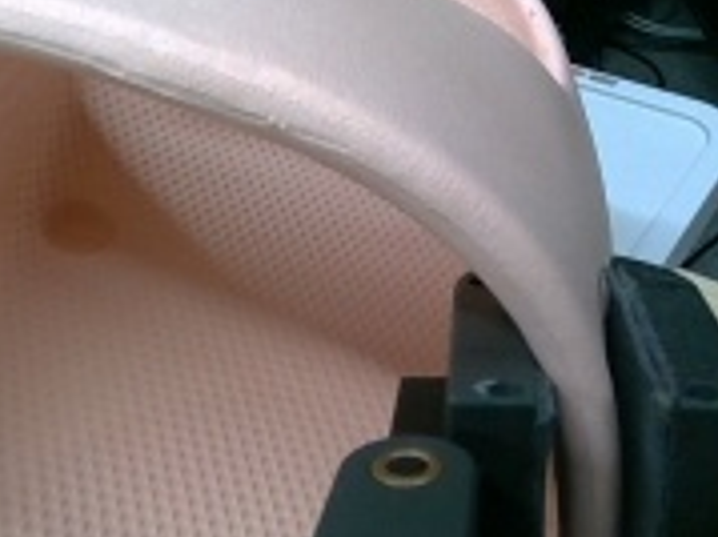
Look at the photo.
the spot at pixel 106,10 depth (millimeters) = 77
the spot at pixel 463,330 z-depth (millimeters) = 87
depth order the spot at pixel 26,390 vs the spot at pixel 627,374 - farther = spot at pixel 26,390
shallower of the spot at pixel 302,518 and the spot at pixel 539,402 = spot at pixel 539,402
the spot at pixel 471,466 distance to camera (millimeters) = 70
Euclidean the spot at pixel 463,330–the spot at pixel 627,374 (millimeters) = 17
